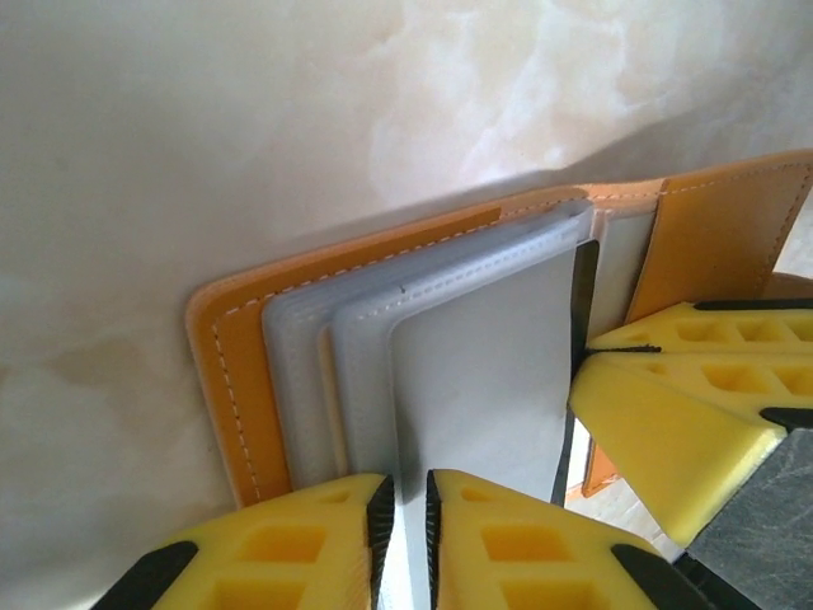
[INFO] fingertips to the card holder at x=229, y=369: 4.2 cm
